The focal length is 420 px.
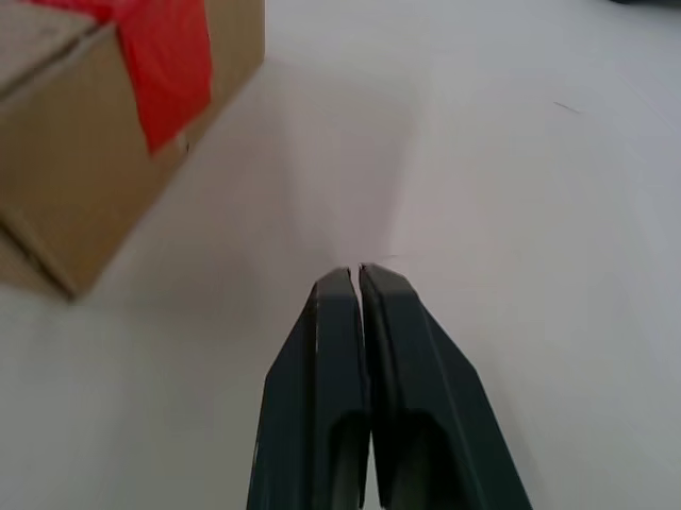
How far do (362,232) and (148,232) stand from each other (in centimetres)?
7.5

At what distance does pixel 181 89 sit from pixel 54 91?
0.055 metres

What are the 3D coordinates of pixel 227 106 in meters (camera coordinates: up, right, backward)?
(0.066, -0.048, -0.184)

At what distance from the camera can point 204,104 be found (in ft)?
0.537

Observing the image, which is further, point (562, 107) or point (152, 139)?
point (562, 107)

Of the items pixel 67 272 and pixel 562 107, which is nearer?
pixel 67 272

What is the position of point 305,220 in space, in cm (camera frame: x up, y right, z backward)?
(1.3, -1.0, -15.2)

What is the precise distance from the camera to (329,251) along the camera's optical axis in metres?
0.144

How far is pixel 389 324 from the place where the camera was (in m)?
0.068

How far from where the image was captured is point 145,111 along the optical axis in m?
0.129

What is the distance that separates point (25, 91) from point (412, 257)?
114 millimetres

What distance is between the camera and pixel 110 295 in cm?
12.9

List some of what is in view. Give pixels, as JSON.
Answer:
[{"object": "red tape", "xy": [171, 60]}]

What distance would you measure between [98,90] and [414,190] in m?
0.109

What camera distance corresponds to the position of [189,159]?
0.166 metres

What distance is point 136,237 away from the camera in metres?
0.143

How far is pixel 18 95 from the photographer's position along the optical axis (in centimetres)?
8.8

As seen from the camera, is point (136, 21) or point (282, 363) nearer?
point (282, 363)
